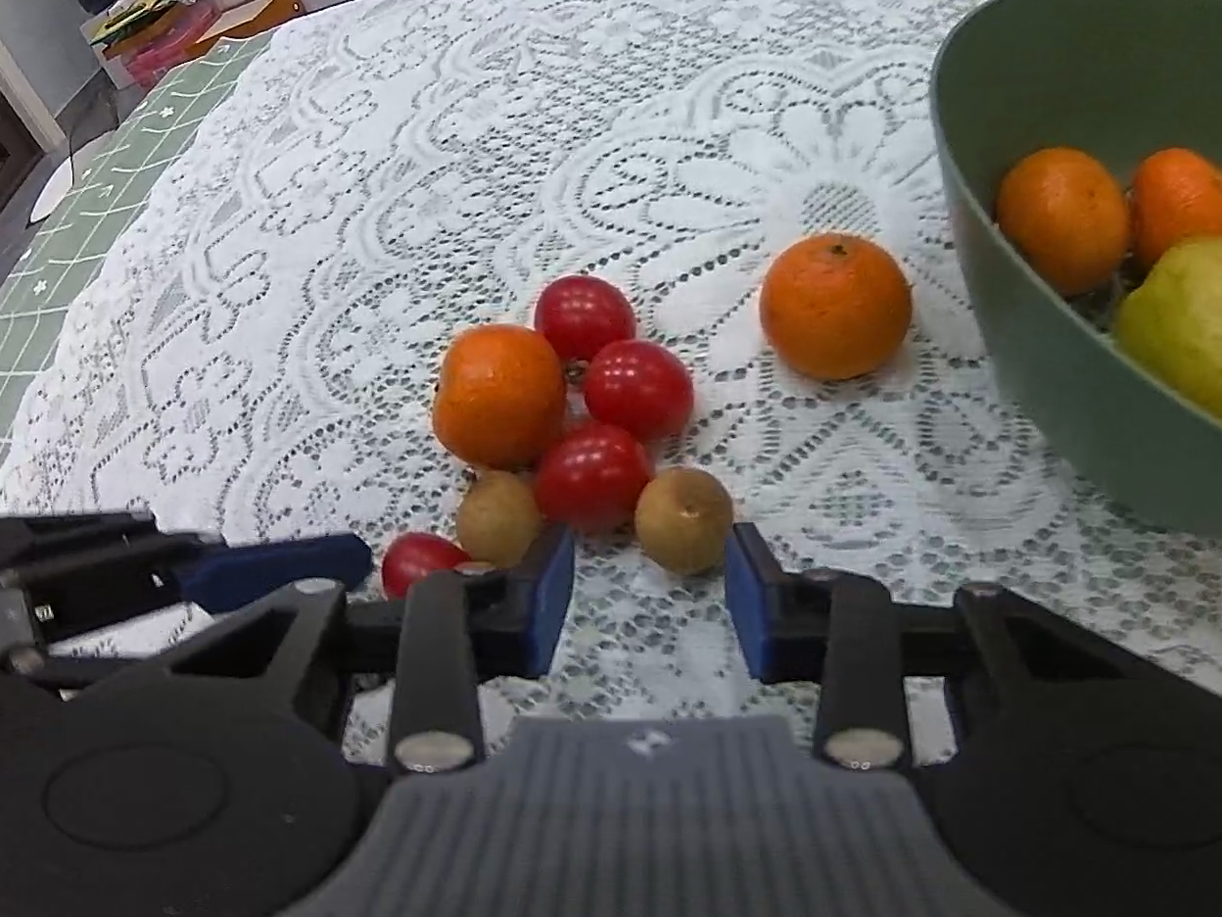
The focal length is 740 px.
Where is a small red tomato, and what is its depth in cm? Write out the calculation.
Pixel: (637, 389)
Opposite edges: (590, 365), (692, 412)
Span in the image = √((692 - 590)² + (412 - 365)²) = 112 px
True span ≈ 3.2 cm
Depth = focal length · true span / span in the image = 740 · 3.2 / 112 = 21.1 cm
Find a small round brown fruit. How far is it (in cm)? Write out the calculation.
Pixel: (686, 512)
Opposite edges: (670, 571), (696, 469)
Span in the image = √((696 - 670)² + (571 - 469)²) = 105 px
True span ≈ 2.7 cm
Depth = focal length · true span / span in the image = 740 · 2.7 / 105 = 19.0 cm
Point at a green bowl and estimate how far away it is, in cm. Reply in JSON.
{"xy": [1127, 66], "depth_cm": 20.6}
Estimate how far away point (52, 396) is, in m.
0.319
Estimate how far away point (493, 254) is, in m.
0.289
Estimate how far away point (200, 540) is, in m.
0.169
